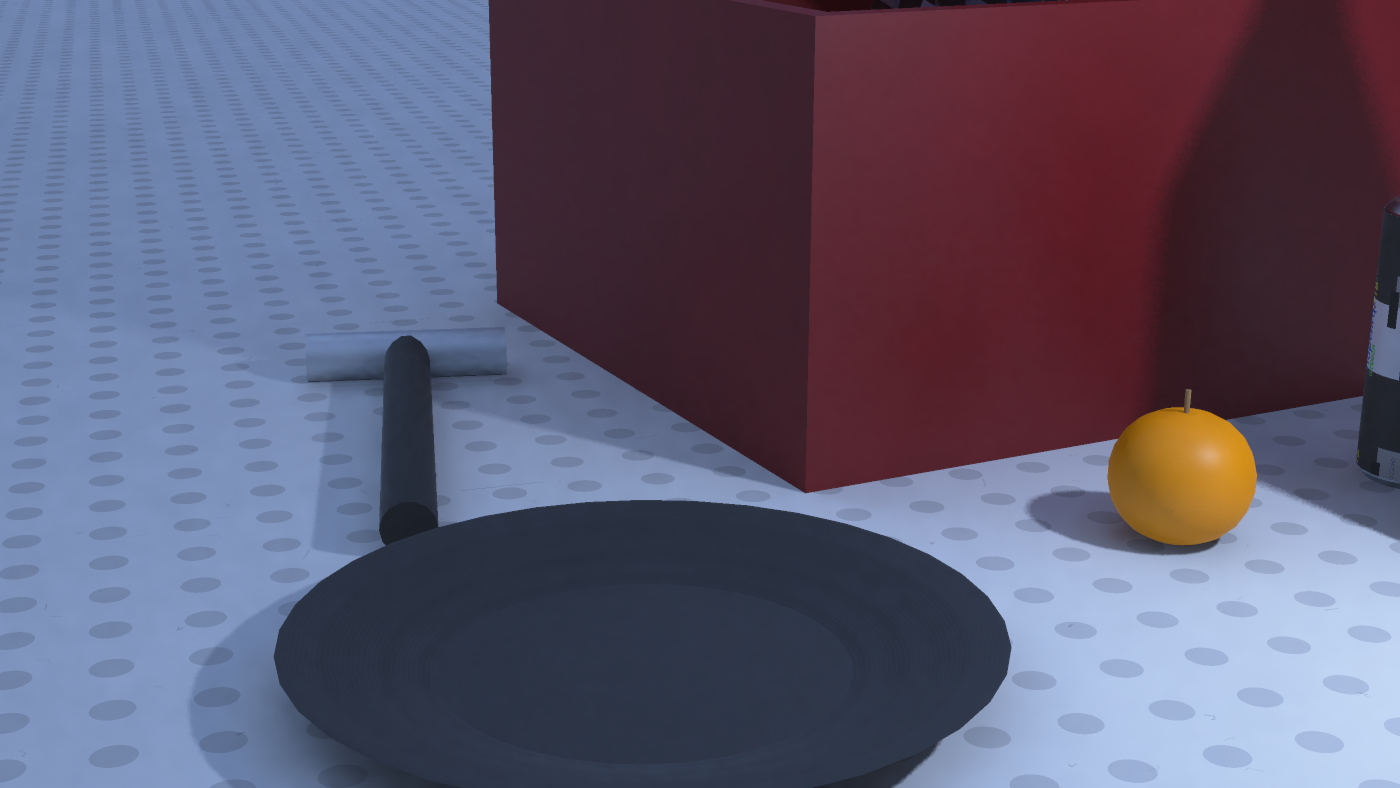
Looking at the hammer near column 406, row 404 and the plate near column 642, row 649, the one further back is the hammer.
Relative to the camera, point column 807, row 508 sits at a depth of 86.7 centimeters.
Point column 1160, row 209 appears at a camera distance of 93.9 centimeters.
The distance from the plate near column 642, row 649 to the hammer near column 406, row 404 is 26.9 centimeters.
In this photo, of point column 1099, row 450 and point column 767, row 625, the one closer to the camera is point column 767, row 625.
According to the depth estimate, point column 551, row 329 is 114.8 centimeters from the camera.
